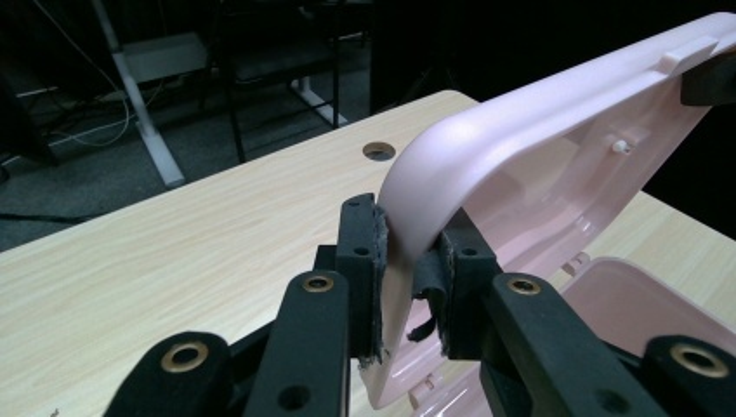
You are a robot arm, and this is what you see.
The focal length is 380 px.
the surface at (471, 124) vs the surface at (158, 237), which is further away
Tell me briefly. The surface at (158, 237) is deeper.
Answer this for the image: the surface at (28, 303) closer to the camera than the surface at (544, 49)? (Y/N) Y
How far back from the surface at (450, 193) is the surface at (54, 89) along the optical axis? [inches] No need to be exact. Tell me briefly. Around 64 inches, I think.
